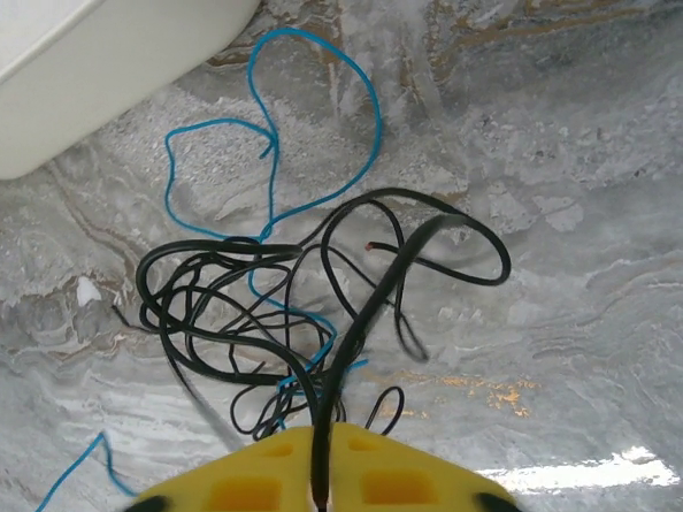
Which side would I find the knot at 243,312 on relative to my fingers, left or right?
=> Left
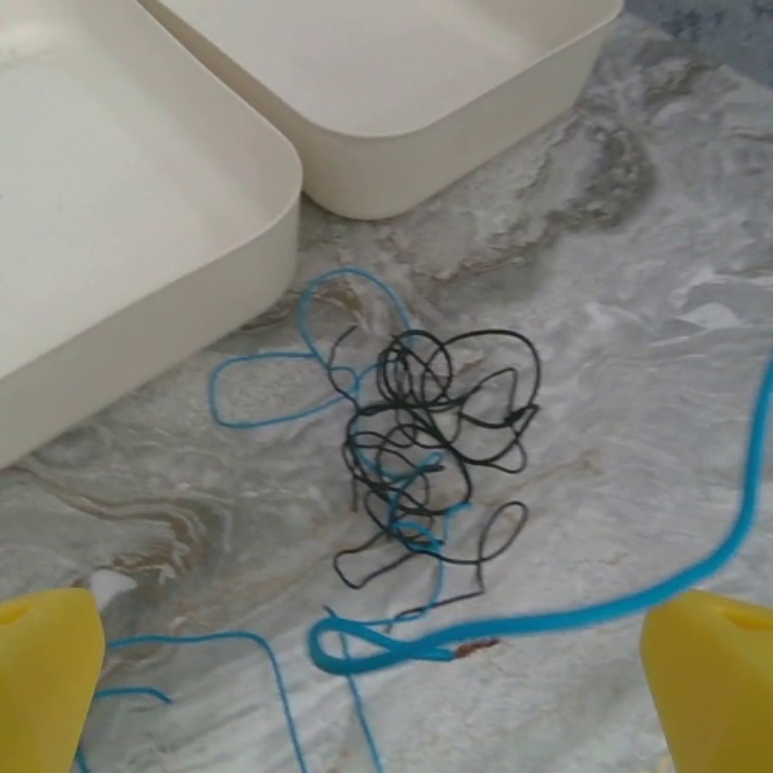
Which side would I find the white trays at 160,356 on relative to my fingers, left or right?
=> Left
